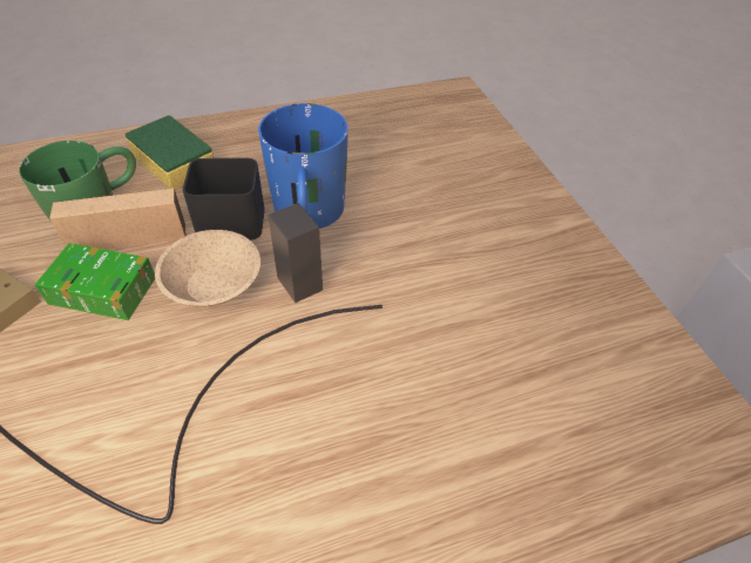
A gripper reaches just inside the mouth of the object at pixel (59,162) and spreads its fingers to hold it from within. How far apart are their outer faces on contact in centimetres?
8.0
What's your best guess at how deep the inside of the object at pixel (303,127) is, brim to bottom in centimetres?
11.1
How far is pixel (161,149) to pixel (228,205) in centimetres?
16.5
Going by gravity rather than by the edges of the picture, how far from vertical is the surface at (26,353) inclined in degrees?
90
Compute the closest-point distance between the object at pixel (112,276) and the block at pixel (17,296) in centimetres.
0.9
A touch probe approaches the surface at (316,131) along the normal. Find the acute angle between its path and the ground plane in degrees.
2
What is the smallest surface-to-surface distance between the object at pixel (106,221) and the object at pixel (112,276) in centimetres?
1.5
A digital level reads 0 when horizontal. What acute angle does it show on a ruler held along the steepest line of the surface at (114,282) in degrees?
0
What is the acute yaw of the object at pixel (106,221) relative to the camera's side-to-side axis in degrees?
13
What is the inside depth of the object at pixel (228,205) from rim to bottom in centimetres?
6.6
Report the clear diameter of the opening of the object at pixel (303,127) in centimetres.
9.3
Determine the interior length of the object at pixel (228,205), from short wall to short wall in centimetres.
7.3
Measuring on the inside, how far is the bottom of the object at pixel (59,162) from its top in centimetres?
7.1
